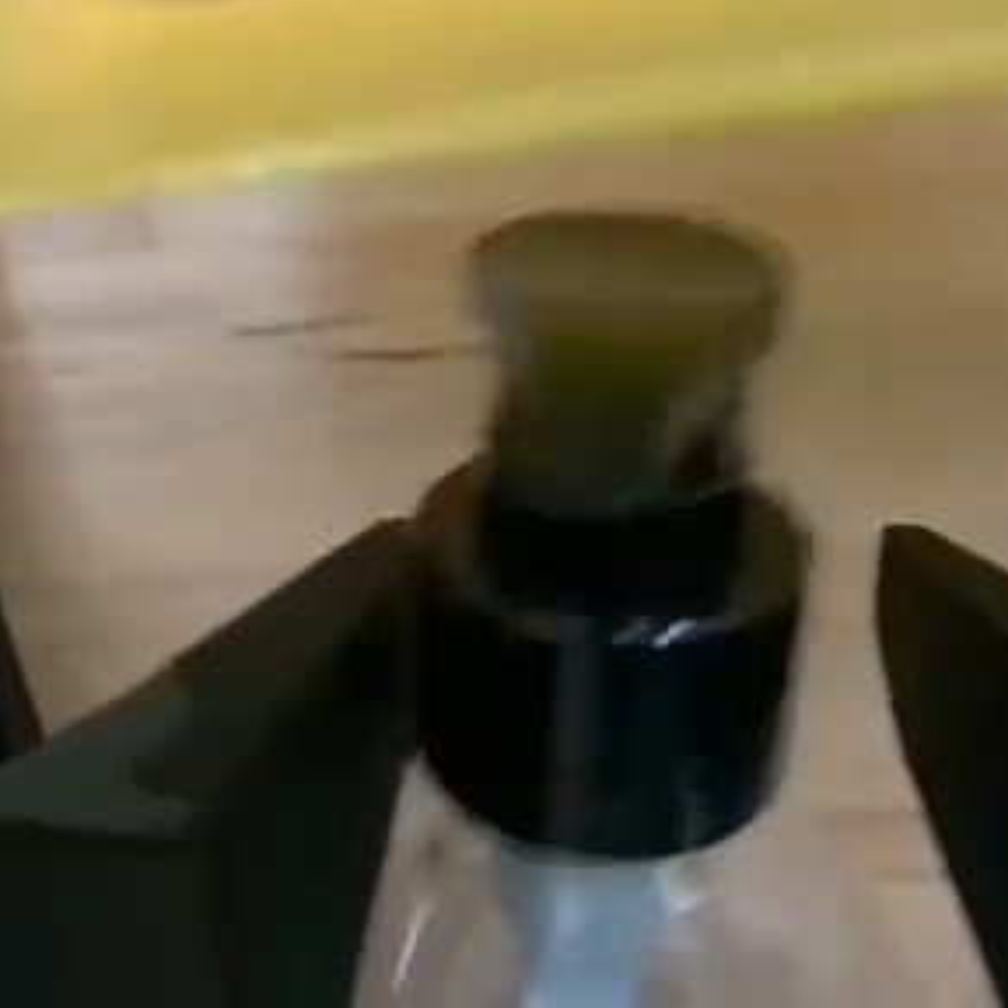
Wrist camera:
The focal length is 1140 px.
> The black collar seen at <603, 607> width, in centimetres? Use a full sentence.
Edge to edge, the black collar seen at <603, 607> spans 2.9 cm.
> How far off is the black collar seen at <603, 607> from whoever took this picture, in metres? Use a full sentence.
From the lens, the black collar seen at <603, 607> is about 0.081 m away.
